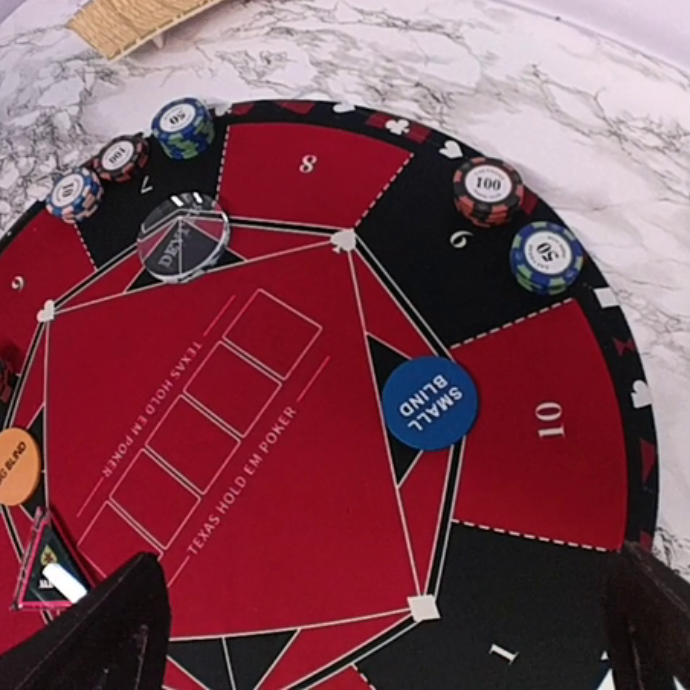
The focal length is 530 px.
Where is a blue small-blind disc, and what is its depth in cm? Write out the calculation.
Location: (429, 400)
Edge pixels: (382, 404), (478, 404)
Span in pixels = 478 - 382 = 96 px
True span ≈ 4.8 cm
Distance = focal length · true span / span in pixels = 530 · 4.8 / 96 = 26.5 cm
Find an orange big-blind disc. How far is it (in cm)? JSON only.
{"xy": [11, 466], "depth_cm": 25.8}
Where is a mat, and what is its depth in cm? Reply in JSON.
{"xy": [289, 460], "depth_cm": 25.7}
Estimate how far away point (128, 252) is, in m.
0.314
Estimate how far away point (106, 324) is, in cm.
29.5
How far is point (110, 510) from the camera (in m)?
0.250
